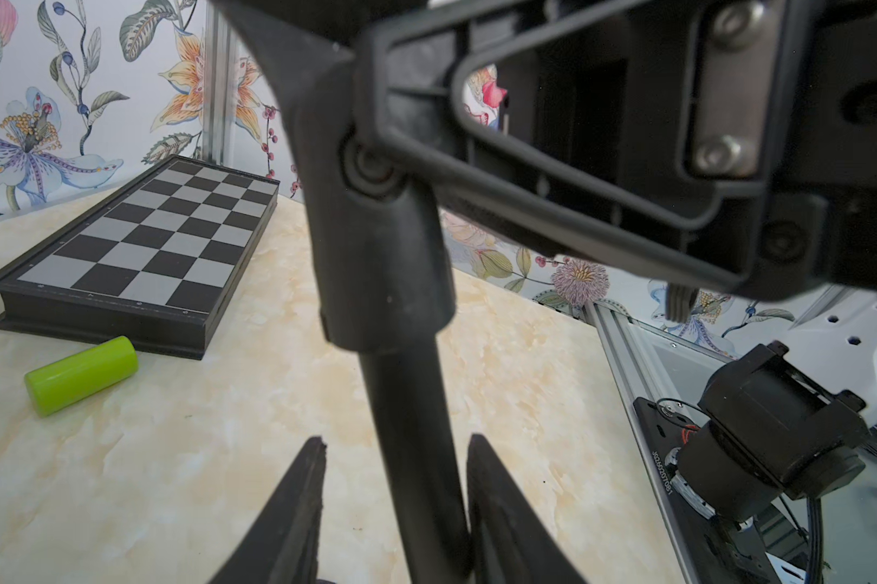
Q: The glossy lime-green cylinder: how wide? No need to be exact. Spell it out.
A: Three centimetres
Q: When you look at this photo, can you tell me which of the two, the glossy lime-green cylinder or the chessboard case, is positioned farther away from the camera that took it?
A: The chessboard case
Q: What is the distance between the glossy lime-green cylinder seen at <75, 377> and the chessboard case seen at <162, 244>, measured point to point? No need to be exact. Spell it out.
A: Fifteen centimetres
